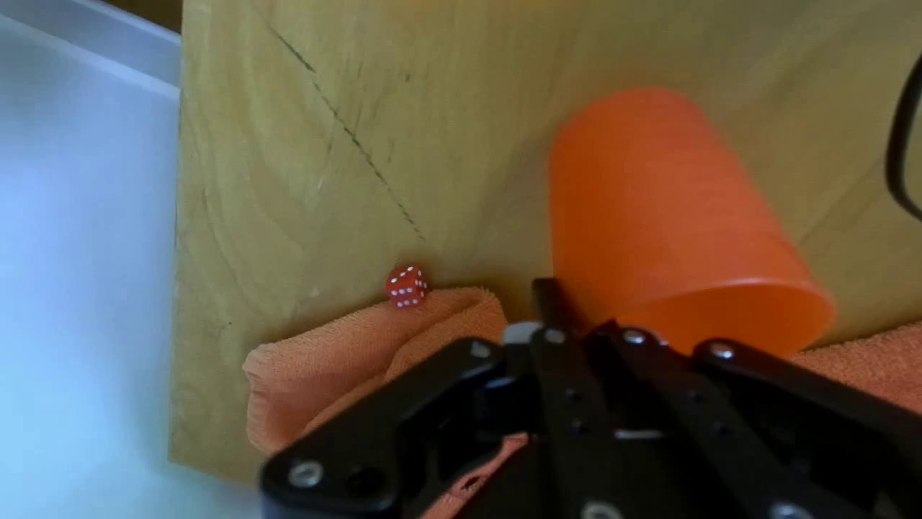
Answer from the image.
The breadth of the red die is about 2.0 cm.
Comparing the orange cup and the orange towel, the smaller distance from the camera belongs to the orange cup.
The distance of the red die near x=407, y=285 from the orange cup near x=663, y=210 is about 13.4 cm.
